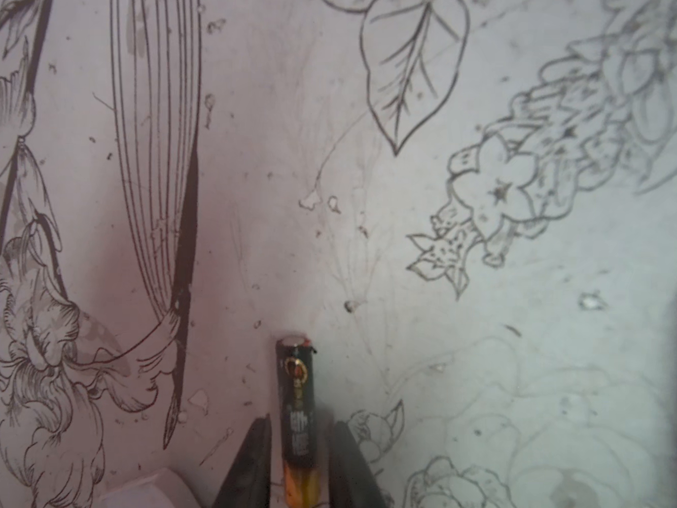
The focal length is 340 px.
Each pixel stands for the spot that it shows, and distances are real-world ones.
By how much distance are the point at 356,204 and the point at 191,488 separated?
0.11 m

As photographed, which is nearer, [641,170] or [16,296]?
[641,170]

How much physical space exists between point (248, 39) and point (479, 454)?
12.3 cm

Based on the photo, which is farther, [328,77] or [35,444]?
[35,444]

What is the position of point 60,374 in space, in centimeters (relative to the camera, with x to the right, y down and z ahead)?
(-10.9, 4.4, 12.3)

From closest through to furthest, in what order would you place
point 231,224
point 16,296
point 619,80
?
point 619,80 < point 231,224 < point 16,296

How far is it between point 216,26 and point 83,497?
16.8 centimetres

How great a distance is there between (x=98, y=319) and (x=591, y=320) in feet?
0.49

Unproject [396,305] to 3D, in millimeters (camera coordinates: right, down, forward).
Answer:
(15, 13, 94)

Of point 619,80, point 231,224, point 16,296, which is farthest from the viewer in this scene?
point 16,296

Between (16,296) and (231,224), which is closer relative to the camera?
(231,224)

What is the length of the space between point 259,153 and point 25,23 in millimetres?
107

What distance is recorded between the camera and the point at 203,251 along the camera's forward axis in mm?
105

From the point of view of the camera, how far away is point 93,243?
11.4 centimetres

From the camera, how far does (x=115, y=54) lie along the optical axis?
0.10 meters

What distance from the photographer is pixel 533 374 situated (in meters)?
0.09

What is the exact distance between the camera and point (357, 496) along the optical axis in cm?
6.8

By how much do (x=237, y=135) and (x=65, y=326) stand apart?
97 mm

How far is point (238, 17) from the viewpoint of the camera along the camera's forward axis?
0.10 meters

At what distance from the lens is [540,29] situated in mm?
82

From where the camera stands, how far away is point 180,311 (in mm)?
109

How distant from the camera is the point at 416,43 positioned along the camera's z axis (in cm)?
8.7

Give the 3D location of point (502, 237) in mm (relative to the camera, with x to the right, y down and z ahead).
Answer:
(39, -4, 88)
